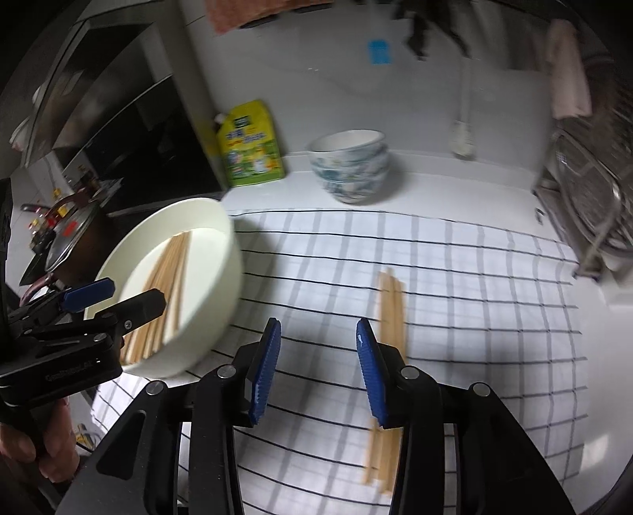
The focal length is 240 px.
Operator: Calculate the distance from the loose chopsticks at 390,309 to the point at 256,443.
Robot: 20.5 cm
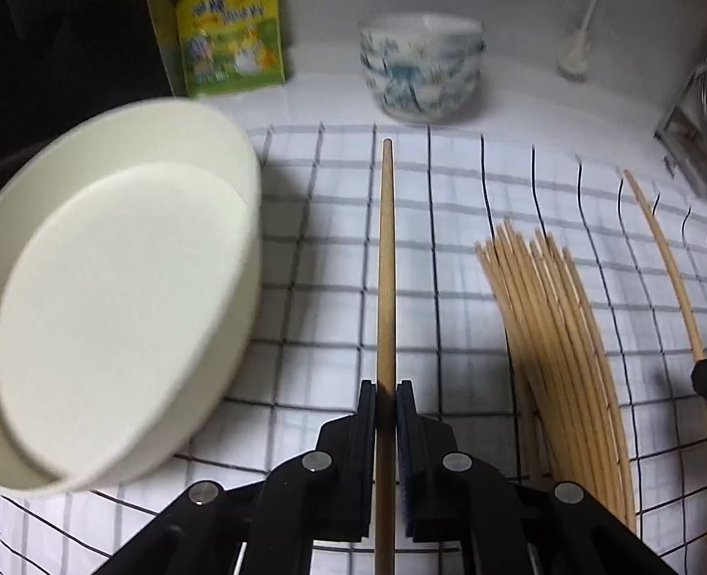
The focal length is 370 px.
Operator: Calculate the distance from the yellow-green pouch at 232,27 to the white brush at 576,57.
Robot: 40.9 cm
